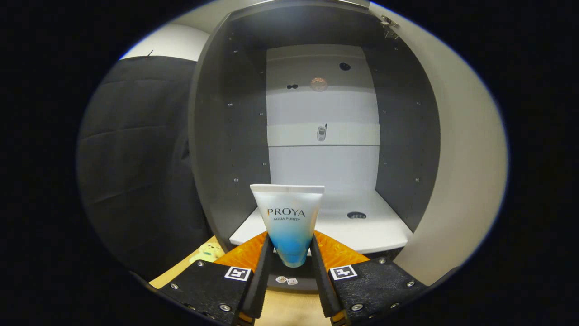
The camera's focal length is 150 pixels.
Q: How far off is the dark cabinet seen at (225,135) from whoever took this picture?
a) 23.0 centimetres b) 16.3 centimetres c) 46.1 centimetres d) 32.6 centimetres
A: a
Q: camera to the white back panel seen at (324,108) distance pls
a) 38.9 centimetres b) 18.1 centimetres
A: a
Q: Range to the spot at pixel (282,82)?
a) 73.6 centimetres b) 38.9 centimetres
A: b
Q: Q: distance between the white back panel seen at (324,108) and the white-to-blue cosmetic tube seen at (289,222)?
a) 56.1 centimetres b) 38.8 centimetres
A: b
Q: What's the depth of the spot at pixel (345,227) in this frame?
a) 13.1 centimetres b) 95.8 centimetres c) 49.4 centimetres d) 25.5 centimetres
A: d
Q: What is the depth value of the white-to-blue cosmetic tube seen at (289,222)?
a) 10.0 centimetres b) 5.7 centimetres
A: a
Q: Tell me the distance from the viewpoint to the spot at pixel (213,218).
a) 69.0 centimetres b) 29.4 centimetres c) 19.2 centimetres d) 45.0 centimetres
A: c
